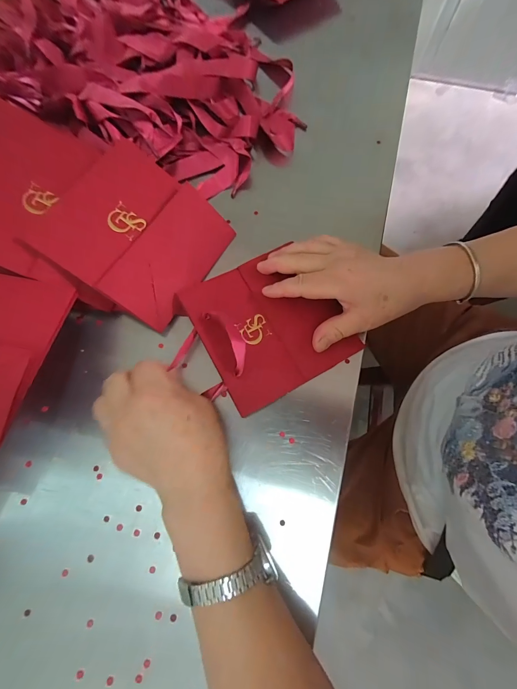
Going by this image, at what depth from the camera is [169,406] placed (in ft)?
0.700

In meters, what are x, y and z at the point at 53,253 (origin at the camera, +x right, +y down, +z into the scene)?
(-0.182, -0.081, 0.255)

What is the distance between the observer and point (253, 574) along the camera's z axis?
0.620 ft

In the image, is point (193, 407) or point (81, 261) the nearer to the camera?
point (193, 407)

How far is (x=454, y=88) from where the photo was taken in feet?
5.246

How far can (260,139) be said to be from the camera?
358 millimetres

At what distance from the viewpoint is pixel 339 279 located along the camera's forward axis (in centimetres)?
25.7

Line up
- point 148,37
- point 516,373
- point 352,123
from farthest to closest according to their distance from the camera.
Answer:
point 352,123, point 148,37, point 516,373

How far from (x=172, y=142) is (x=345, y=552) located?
0.555 meters

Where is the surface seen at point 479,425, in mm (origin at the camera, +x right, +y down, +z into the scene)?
(212, 78, 275)

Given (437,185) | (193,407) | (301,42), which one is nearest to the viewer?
(193,407)

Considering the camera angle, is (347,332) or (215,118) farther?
(215,118)

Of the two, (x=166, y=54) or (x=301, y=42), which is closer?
(x=166, y=54)

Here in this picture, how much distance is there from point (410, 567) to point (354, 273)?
39.1cm

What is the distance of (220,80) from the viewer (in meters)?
0.357

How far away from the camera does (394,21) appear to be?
1.632 ft

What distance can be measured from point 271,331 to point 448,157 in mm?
1659

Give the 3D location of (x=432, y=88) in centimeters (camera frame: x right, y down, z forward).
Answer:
(96.4, -141.8, 158.4)

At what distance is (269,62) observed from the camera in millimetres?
398

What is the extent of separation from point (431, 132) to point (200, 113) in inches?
62.28

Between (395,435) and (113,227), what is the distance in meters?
0.431

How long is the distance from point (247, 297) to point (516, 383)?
257 mm

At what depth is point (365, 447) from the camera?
428 mm
